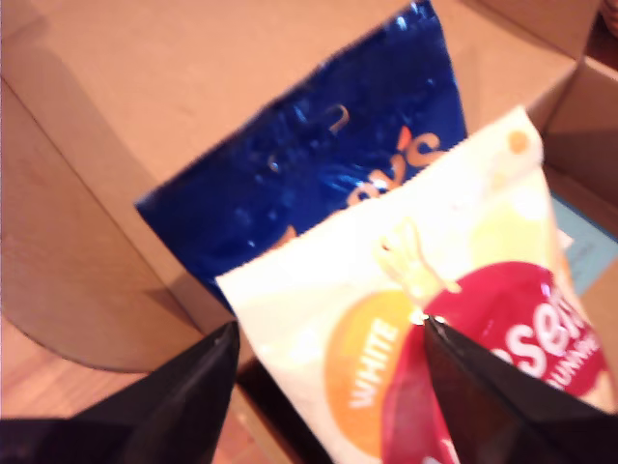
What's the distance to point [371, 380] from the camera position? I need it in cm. Approx. 12.8 cm
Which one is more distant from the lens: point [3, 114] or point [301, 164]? Point [3, 114]
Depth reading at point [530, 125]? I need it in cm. Approx. 15.6 cm
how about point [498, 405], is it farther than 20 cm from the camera No
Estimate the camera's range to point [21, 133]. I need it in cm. Approx. 18.1 cm
